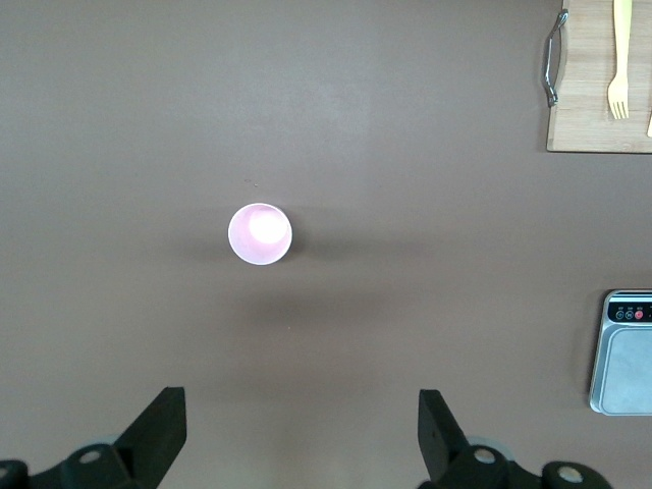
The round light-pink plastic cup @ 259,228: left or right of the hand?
Left.

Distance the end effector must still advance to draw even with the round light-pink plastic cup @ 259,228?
About 0.391m.

